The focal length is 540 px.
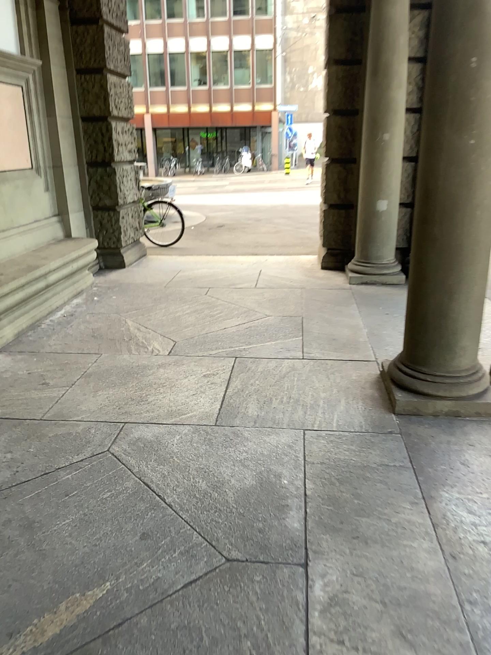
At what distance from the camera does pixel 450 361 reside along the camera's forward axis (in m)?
3.02

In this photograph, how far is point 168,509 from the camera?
2301 mm

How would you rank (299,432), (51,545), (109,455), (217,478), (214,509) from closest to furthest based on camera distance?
(51,545) → (214,509) → (217,478) → (109,455) → (299,432)

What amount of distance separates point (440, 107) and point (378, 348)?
181cm

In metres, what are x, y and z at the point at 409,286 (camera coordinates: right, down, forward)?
(0.94, -0.19, 3.12)

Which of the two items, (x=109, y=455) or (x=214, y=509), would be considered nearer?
(x=214, y=509)

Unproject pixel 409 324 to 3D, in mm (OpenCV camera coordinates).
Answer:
(955, 27, 3158)

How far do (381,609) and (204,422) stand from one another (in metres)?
1.45

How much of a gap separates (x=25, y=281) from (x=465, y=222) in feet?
11.1

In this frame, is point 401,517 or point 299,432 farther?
point 299,432

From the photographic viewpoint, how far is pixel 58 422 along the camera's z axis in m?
3.03

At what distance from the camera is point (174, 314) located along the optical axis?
15.9 feet

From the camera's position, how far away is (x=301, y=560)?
2.01 meters

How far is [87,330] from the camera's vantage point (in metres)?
4.52

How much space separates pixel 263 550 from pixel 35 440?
4.67ft

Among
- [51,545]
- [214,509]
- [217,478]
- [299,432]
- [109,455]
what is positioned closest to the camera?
[51,545]

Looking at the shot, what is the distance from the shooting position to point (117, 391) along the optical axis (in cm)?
340

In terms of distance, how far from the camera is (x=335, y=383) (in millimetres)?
3461

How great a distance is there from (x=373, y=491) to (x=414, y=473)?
256 mm

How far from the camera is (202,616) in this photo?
70.0 inches

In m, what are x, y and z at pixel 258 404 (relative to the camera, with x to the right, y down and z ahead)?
(0.08, 0.50, 3.22)

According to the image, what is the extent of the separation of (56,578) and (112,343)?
2.44 metres
